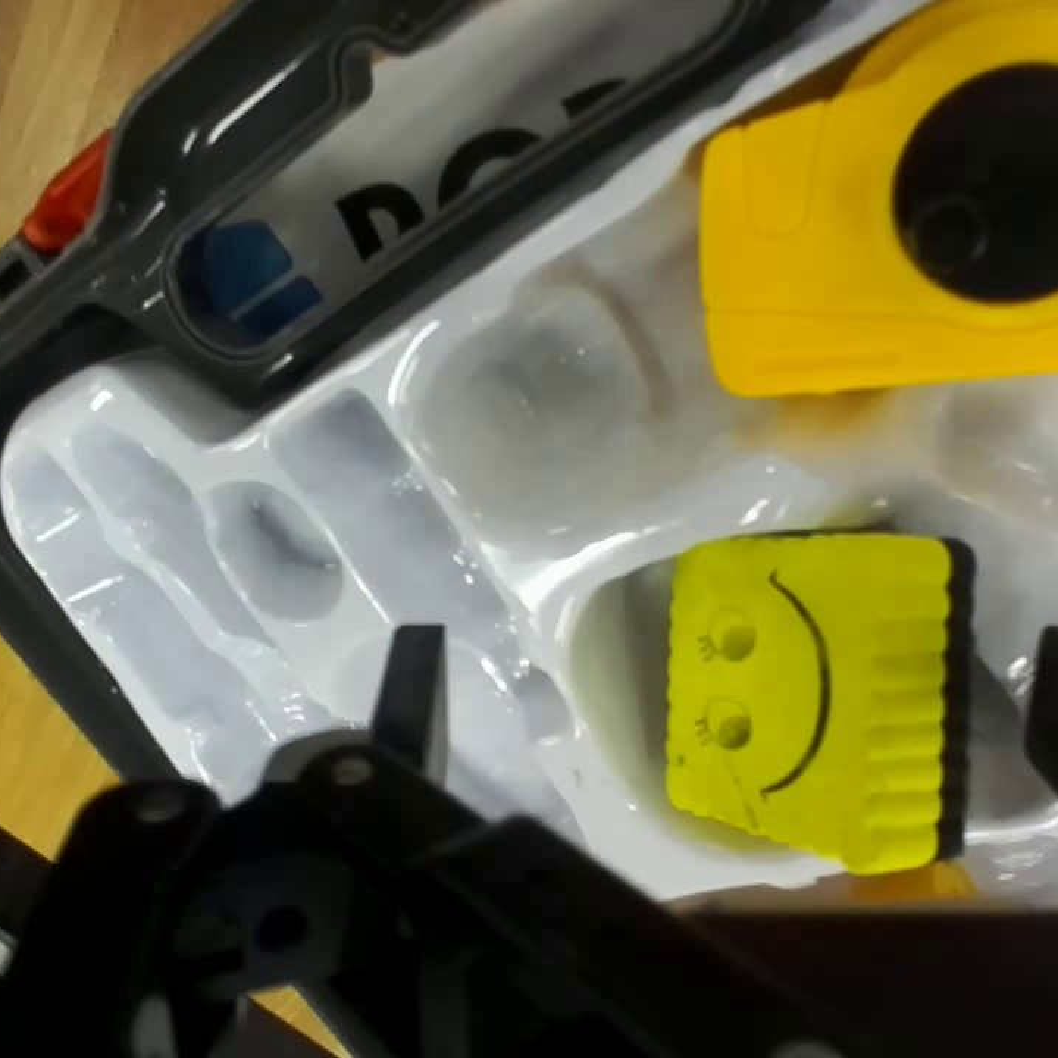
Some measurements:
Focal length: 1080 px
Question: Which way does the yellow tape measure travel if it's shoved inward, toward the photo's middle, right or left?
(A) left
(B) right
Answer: A

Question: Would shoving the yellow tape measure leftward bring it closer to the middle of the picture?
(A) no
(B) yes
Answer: B

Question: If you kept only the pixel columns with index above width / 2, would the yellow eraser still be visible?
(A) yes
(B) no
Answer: A

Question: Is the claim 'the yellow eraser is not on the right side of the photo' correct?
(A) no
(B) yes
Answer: A

